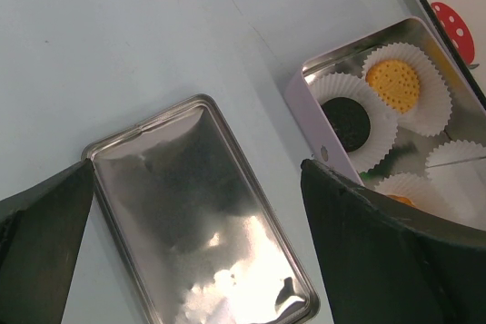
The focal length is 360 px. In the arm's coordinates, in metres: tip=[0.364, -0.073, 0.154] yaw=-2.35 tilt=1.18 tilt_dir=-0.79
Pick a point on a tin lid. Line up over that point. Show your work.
Tin lid: pixel (206, 225)
Where the gripper would land: (196, 202)
Offset right in the picture ~ 0.008 m
Offset up in the picture ~ -0.018 m
Picture right, in the arm's axes = (cos(yaw), sin(yaw)) = (cos(-2.35), sin(-2.35)) = (-0.703, -0.711)
Picture up, in the arm's axes = (-sin(yaw), cos(yaw)) = (0.711, -0.703)
Move = offset right * picture right + offset up * picture up = 0.008 * (-0.703, -0.711) + (-0.018) * (0.711, -0.703) = (-0.018, 0.007) m
New position = tip + move = (0.364, -0.073) + (-0.018, 0.007) = (0.346, -0.066) m
Length of the move = sqrt((-0.018)**2 + 0.007**2) = 0.019 m
Lined up before moving (within 0.02 m)? 0.019 < 0.02, so yes
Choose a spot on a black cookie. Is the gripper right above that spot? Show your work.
Black cookie: pixel (349, 121)
Where the gripper would land: (196, 202)
Offset right in the picture ~ 0.128 m
Offset up in the picture ~ 0.064 m
Picture right, in the arm's axes = (cos(yaw), sin(yaw)) = (cos(-2.35), sin(-2.35)) = (-0.703, -0.711)
Picture up, in the arm's axes = (-sin(yaw), cos(yaw)) = (0.711, -0.703)
Move = offset right * picture right + offset up * picture up = 0.128 * (-0.703, -0.711) + 0.064 * (0.711, -0.703) = (-0.044, -0.136) m
New position = tip + move = (0.364, -0.073) + (-0.044, -0.136) = (0.320, -0.209) m
Length of the move = sqrt((-0.044)**2 + (-0.136)**2) = 0.143 m
Lined up (within 0.02 m)? 0.143 >= 0.02, so no
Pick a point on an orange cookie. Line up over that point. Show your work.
Orange cookie: pixel (394, 83)
Where the gripper would land: (196, 202)
Offset right in the picture ~ 0.167 m
Offset up in the picture ~ 0.095 m
Picture right, in the arm's axes = (cos(yaw), sin(yaw)) = (cos(-2.35), sin(-2.35)) = (-0.703, -0.711)
Picture up, in the arm's axes = (-sin(yaw), cos(yaw)) = (0.711, -0.703)
Move = offset right * picture right + offset up * picture up = 0.167 * (-0.703, -0.711) + 0.095 * (0.711, -0.703) = (-0.050, -0.186) m
New position = tip + move = (0.364, -0.073) + (-0.050, -0.186) = (0.314, -0.259) m
Length of the move = sqrt((-0.050)**2 + (-0.186)**2) = 0.193 m
Lined up before moving (within 0.02 m)? 0.193 >= 0.02, so no
